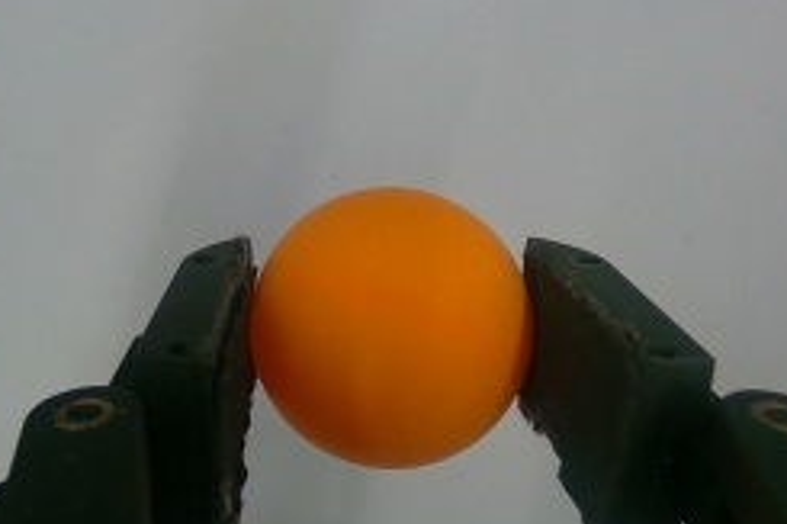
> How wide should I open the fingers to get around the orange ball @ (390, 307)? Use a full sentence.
Width-wise, the orange ball @ (390, 307) comes in at 1.3 inches.
